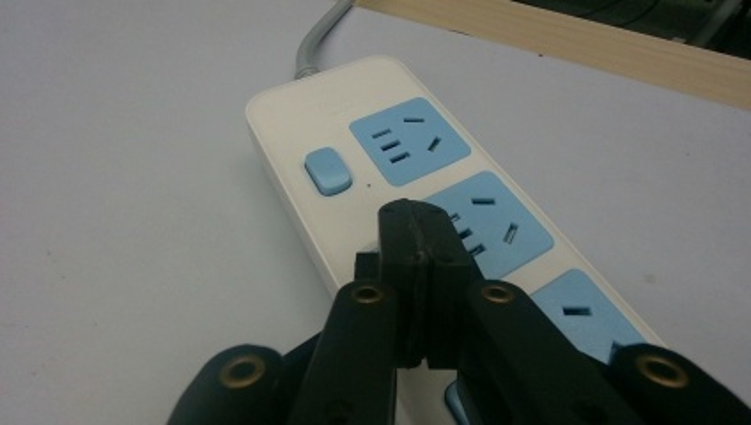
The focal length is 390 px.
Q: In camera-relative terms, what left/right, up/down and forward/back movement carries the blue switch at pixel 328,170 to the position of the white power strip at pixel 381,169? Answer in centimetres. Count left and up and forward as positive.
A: (-1.8, 0.1, 0.3)
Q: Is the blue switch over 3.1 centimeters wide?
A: nope
